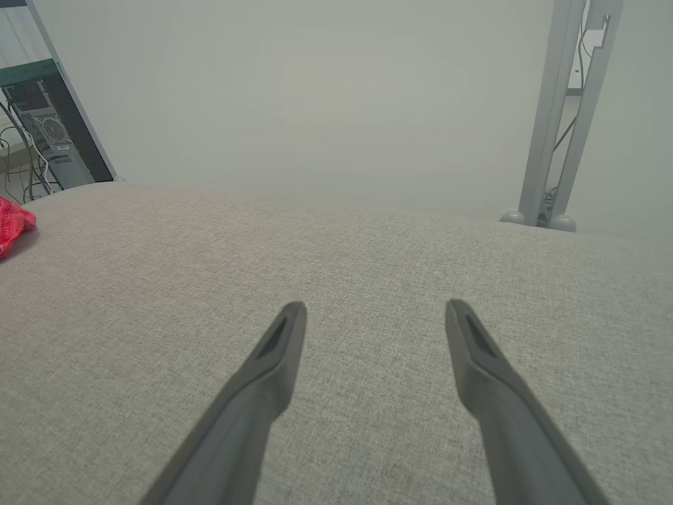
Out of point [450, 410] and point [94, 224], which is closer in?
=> Point [450, 410].
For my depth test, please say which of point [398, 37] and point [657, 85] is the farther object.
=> Point [398, 37].
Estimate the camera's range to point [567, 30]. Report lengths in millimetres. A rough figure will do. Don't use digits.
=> Four hundred twelve millimetres.
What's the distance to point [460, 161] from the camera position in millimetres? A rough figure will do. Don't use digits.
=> Five hundred forty-six millimetres.
